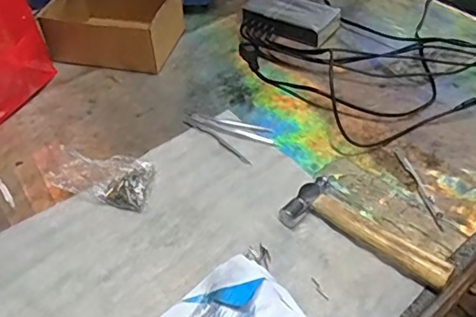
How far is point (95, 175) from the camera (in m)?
0.508
